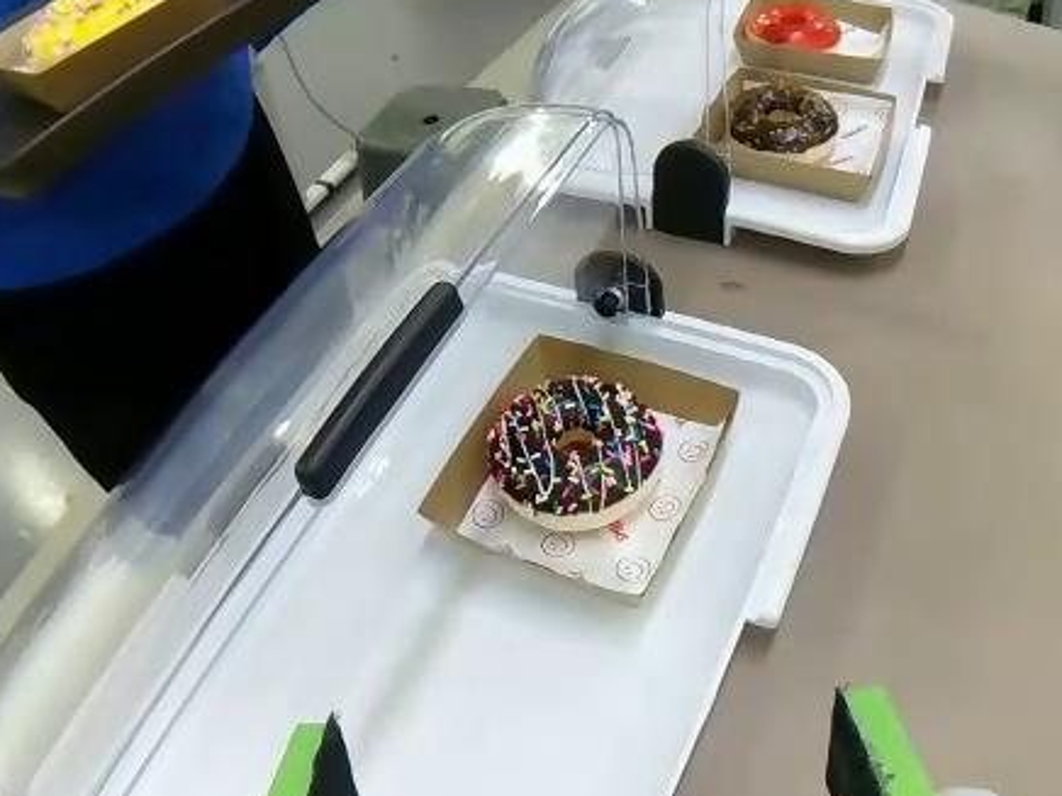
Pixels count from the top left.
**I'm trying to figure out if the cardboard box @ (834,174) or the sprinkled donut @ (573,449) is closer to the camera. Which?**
Closer: the sprinkled donut

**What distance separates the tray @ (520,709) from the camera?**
Looks like 419mm.

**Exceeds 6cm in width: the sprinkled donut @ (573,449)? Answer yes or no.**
yes

